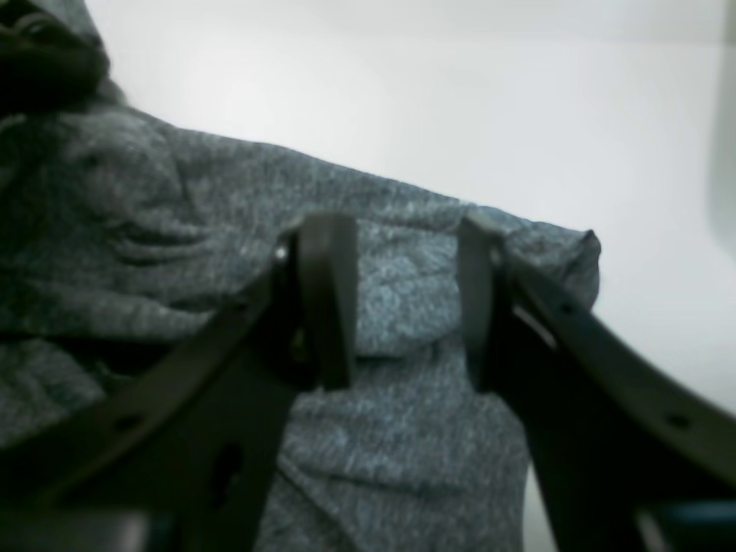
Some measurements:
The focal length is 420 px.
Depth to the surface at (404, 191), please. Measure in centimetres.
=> 20.7 cm
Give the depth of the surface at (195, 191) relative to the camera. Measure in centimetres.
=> 20.3 cm
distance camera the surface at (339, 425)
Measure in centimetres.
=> 18.2 cm
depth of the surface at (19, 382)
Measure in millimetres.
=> 161 mm
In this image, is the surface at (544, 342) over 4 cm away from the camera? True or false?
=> true
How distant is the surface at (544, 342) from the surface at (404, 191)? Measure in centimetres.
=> 14.6 cm
